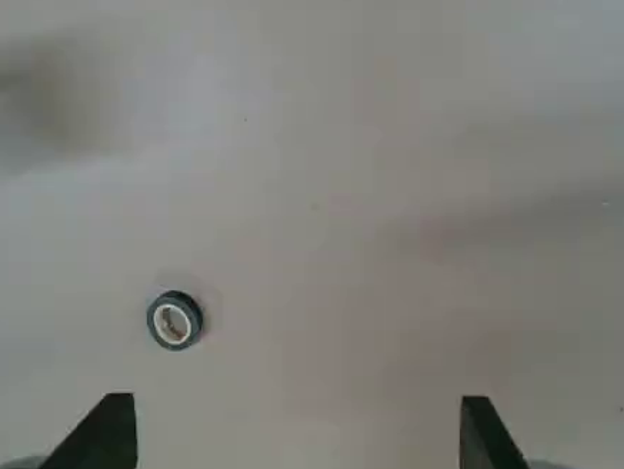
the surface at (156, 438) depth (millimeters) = 582
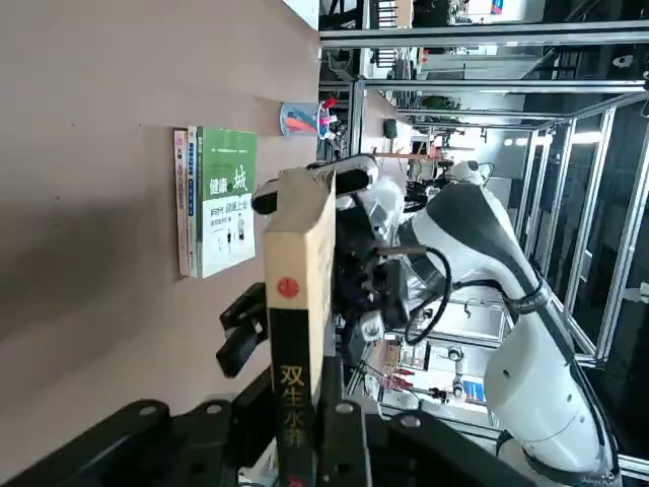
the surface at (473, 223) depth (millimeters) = 407
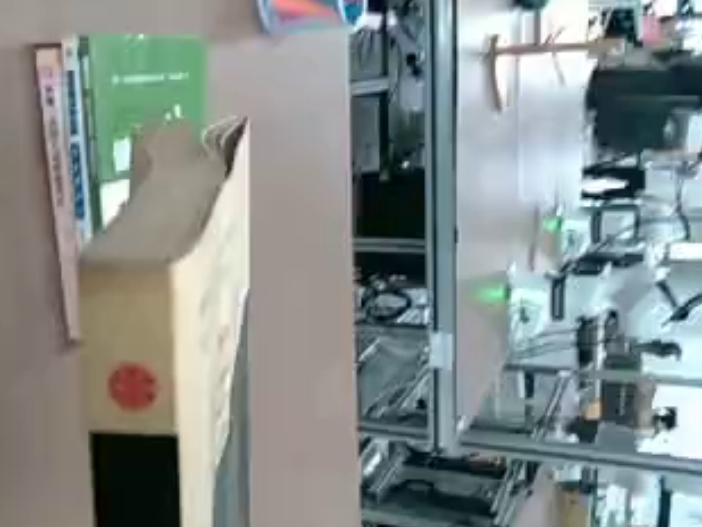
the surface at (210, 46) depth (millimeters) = 893
